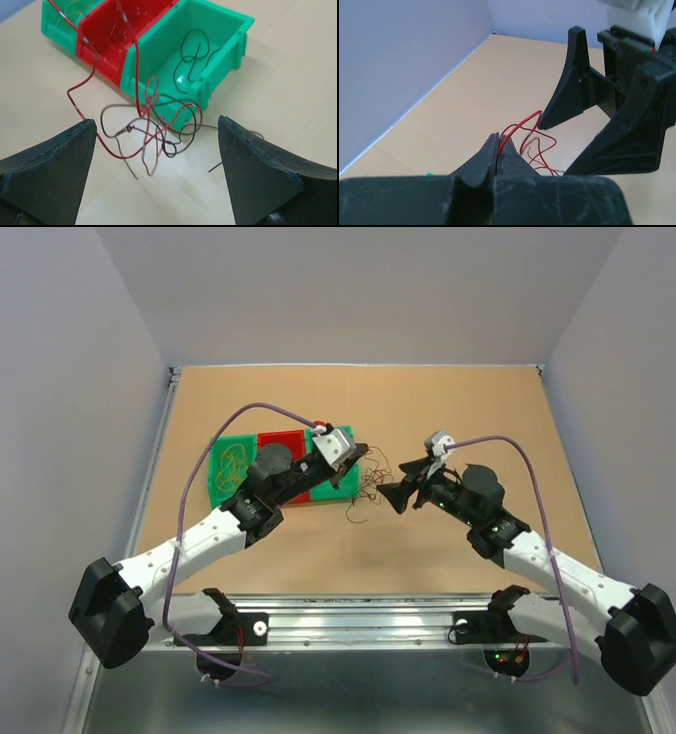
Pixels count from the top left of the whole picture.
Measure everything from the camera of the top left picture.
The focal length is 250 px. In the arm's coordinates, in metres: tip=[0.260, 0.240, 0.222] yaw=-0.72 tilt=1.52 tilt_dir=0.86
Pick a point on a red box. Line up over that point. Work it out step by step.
Red box: pixel (101, 59)
Going straight down, the gripper lands at: (190, 202)
Gap right in the image ≈ -0.120 m
Gap up in the image ≈ 0.208 m
Image right, in the arm's axes = (cos(yaw), sin(yaw)) = (cos(-0.72), sin(-0.72)) = (0.752, -0.659)
Image up, in the arm's axes = (-sin(yaw), cos(yaw)) = (0.659, 0.752)
Move = gap right * image right + gap up * image up = -0.120 * (0.752, -0.659) + 0.208 * (0.659, 0.752) = (0.047, 0.235) m
New position = tip + move = (0.260, 0.240) + (0.047, 0.235) = (0.307, 0.475) m
Distance to move = sqrt(0.047^2 + 0.235^2) = 0.240 m
Already lined up (within 0.02 m)? 0.240 >= 0.02, so no
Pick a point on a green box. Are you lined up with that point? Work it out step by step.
Green box: pixel (230, 53)
Going straight down, the gripper lands at: (190, 202)
Gap right in the image ≈ 0.075 m
Gap up in the image ≈ 0.174 m
Image right, in the arm's axes = (cos(yaw), sin(yaw)) = (cos(-0.72), sin(-0.72)) = (0.752, -0.659)
Image up, in the arm's axes = (-sin(yaw), cos(yaw)) = (0.659, 0.752)
Move = gap right * image right + gap up * image up = 0.075 * (0.752, -0.659) + 0.174 * (0.659, 0.752) = (0.171, 0.081) m
New position = tip + move = (0.260, 0.240) + (0.171, 0.081) = (0.431, 0.321) m
Distance to move = sqrt(0.171^2 + 0.081^2) = 0.189 m
Lined up (within 0.02 m)? 0.189 >= 0.02, so no
